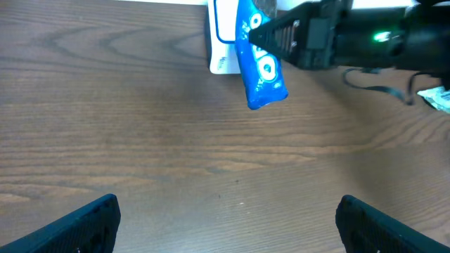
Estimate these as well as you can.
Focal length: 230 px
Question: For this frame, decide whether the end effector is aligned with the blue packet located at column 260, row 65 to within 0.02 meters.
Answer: No.

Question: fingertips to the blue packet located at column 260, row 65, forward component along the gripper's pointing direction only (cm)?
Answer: 21.8 centimeters.

